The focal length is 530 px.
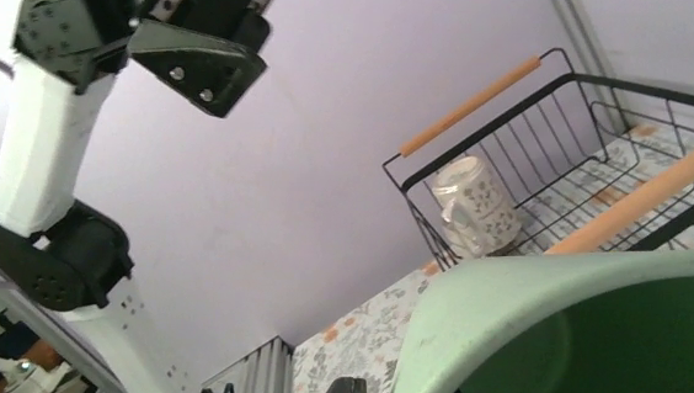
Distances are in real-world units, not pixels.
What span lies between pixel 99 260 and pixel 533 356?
1.547 ft

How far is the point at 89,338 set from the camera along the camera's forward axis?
564 mm

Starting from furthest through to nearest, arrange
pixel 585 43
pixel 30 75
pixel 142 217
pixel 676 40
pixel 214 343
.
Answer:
pixel 214 343, pixel 142 217, pixel 585 43, pixel 676 40, pixel 30 75

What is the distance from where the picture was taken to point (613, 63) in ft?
2.699

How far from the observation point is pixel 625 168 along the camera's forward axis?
75.9 centimetres

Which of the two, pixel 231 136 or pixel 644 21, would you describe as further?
pixel 231 136

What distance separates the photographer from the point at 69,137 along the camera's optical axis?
17.85 inches

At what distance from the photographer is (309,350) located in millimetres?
893

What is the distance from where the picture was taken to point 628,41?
0.737 meters

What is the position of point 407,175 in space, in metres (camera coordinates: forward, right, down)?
(0.886, 0.104, -0.034)

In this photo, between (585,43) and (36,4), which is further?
(585,43)

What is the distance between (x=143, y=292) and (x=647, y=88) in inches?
33.43

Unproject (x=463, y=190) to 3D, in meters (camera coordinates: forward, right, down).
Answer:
(0.709, 0.159, -0.008)

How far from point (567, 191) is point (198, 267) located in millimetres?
634

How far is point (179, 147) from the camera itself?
34.24 inches

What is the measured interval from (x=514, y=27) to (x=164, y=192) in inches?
24.69

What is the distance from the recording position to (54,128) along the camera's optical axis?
0.443 m

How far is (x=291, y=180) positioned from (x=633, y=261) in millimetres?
845

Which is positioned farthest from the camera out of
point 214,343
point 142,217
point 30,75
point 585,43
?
point 214,343

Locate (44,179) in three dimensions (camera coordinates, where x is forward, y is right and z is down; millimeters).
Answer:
(469, -257, -14)

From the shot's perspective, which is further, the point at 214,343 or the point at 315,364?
the point at 214,343

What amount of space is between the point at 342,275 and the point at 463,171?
33.4cm

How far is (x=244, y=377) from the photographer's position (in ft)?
3.090
